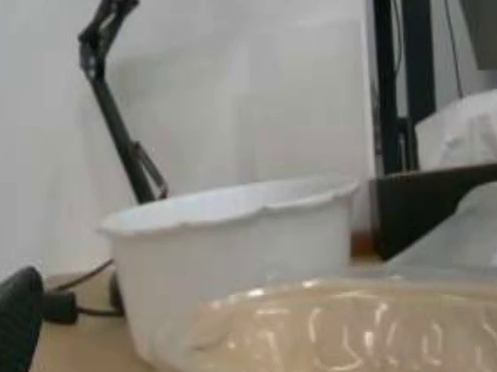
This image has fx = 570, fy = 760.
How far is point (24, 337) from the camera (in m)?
0.11
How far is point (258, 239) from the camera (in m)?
0.40
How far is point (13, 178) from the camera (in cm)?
86.4
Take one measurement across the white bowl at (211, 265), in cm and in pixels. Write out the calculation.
True span ≈ 18.4 cm
Edges: (121, 292), (351, 224)
Span in pixels = √((351 − 121)² + (292 − 224)²) = 240 px
